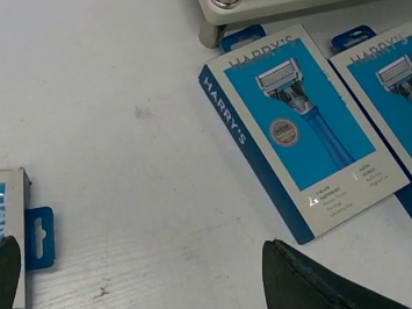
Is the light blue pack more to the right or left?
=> Right.
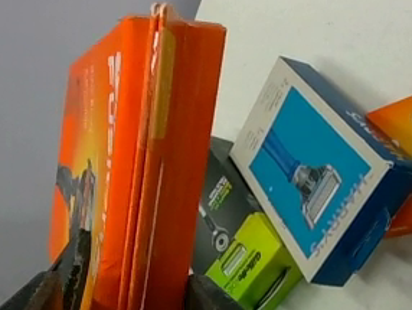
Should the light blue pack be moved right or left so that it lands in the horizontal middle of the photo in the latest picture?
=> Left.
